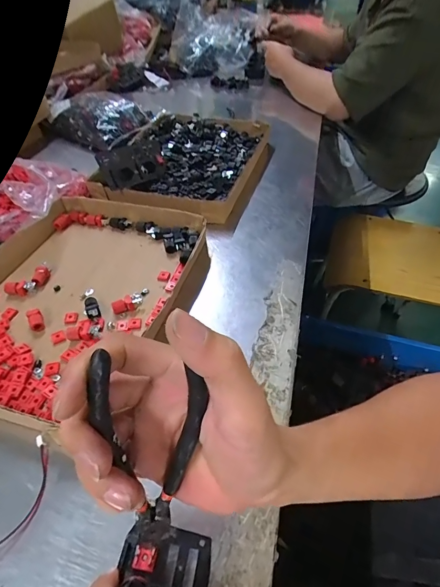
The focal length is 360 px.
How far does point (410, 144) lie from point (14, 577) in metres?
1.146

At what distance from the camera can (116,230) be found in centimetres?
51.6

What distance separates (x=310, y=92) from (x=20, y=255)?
74.4 cm

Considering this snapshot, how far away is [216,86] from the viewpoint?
3.301 feet

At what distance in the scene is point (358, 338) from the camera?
1.012 metres

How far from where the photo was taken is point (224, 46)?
43.51 inches

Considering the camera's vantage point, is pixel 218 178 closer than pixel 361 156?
Yes

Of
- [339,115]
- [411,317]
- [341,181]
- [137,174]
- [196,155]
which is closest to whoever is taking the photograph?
[137,174]

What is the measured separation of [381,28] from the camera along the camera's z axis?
0.721 meters

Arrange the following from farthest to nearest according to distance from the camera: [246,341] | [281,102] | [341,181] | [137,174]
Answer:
[341,181] > [281,102] > [137,174] > [246,341]

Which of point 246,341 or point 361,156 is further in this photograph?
point 361,156

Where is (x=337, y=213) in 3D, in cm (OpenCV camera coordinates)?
(46.5, -31.6, 142.5)

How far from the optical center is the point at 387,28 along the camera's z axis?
28.12 inches

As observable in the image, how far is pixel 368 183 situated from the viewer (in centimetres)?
103.3

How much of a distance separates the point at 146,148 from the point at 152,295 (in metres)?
0.295

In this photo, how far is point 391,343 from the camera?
0.993 metres

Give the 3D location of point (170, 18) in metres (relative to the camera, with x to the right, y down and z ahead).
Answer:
(-0.161, -0.889, 1.167)

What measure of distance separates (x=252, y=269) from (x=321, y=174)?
29.44 inches

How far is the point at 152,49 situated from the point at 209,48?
0.247 meters

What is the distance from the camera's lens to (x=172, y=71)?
106.3 centimetres

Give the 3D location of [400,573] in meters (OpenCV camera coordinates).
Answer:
(0.207, 0.323, 0.416)

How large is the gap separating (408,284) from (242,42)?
2.845ft

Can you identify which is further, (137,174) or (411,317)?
(411,317)
